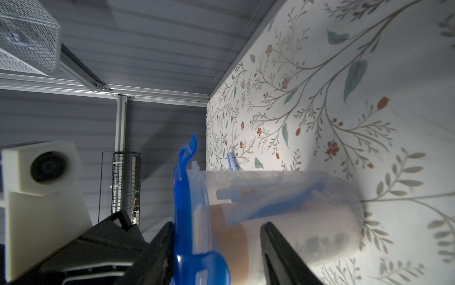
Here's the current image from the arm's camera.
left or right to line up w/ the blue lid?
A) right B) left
B) left
